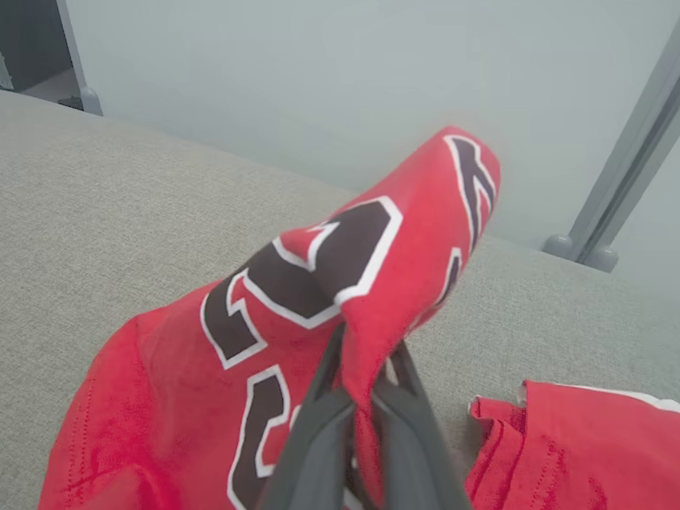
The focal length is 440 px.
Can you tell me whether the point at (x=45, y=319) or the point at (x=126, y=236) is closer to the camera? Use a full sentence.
Between the point at (x=45, y=319) and the point at (x=126, y=236), the one more in the foreground is the point at (x=45, y=319).
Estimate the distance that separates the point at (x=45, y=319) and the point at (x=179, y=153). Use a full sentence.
The distance of the point at (x=45, y=319) from the point at (x=179, y=153) is about 23 centimeters.
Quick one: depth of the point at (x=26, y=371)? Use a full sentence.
The camera sees the point at (x=26, y=371) at a depth of 23 centimeters.
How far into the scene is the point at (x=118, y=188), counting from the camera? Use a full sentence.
The point at (x=118, y=188) is at a depth of 38 centimeters.
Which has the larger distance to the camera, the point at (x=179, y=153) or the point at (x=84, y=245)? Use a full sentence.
In this photo, of the point at (x=179, y=153) and the point at (x=84, y=245), the more distant one is the point at (x=179, y=153).
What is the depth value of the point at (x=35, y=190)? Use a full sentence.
The point at (x=35, y=190) sits 37 centimeters from the camera.
